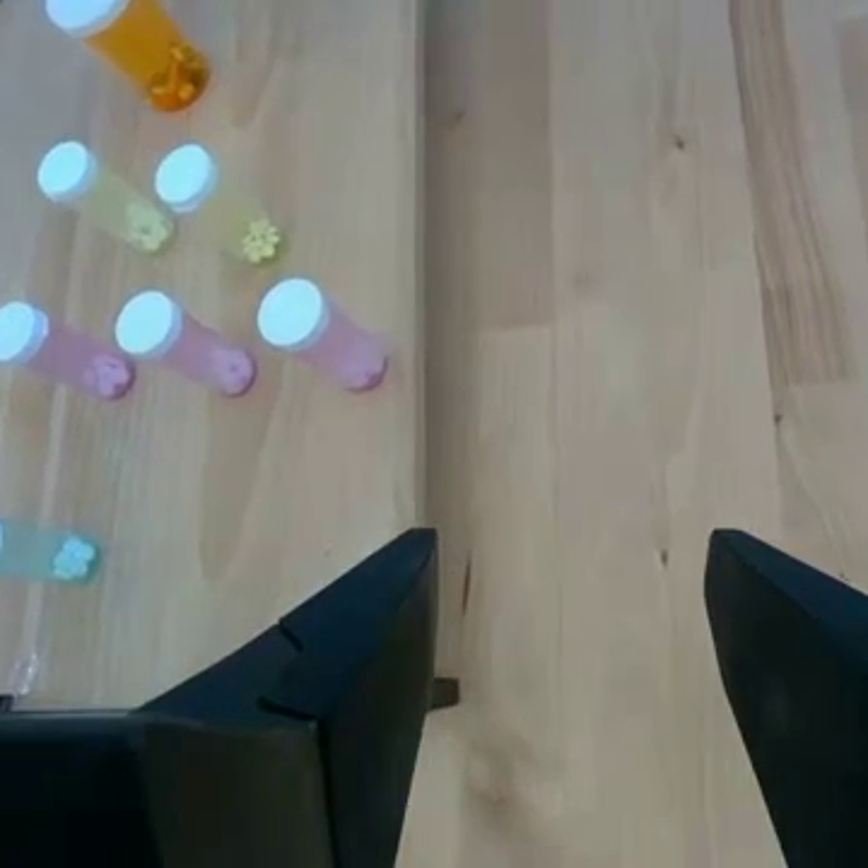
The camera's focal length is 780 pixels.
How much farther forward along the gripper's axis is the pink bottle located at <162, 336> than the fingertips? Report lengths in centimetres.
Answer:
20
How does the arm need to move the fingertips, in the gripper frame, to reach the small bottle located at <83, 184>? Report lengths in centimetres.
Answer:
left: 19 / up: 5 / forward: 26
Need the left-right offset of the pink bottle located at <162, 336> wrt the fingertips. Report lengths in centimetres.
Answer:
left: 14
